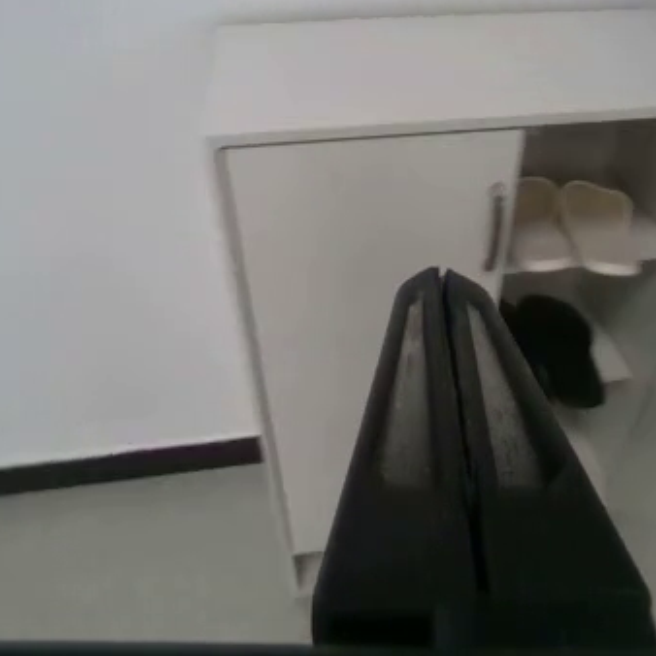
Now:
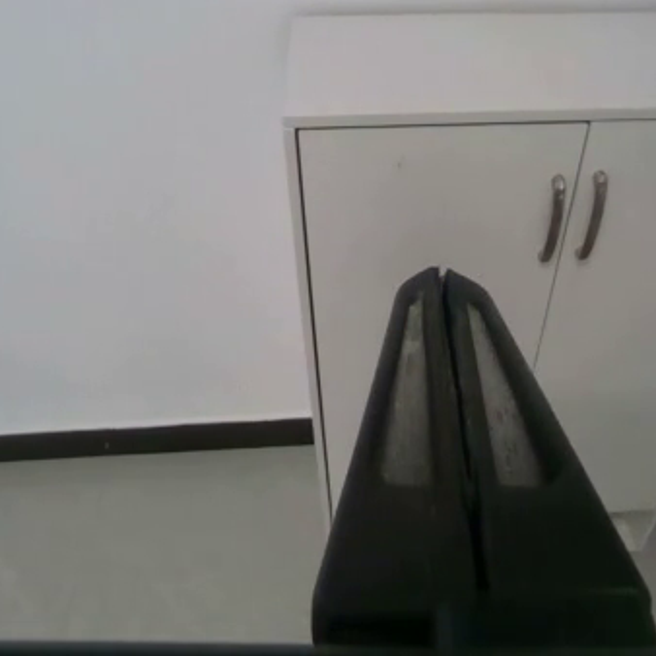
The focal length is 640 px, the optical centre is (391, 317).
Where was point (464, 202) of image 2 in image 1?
[404, 214]
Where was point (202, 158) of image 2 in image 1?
[131, 175]
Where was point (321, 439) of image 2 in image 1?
[271, 456]
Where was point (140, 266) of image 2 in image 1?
[73, 291]
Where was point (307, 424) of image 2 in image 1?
[255, 442]
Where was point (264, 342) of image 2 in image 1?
[211, 362]
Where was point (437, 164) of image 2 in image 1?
[373, 176]
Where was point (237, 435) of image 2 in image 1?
[189, 458]
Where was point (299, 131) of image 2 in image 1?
[225, 149]
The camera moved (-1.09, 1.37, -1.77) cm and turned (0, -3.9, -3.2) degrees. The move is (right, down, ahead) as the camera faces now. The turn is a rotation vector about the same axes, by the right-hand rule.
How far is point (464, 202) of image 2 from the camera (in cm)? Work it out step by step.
Match in image 1: (404, 214)
Lens distortion: small
Without the rotation = (404, 214) rotated by (0, 3.9, 3.2) degrees = (453, 216)
Disparity in y = 216 - 202 = 14 px
Pixels from centre = 216 - 317 = -101 px
Depth = (focal length * move down - pixels from centre * move ahead) / disparity = (640 * 1.37 - (-101) * (-1.77)) / 14 = (876.8 - 178.77) / 14 = 698.03 / 14 = 49.9 cm
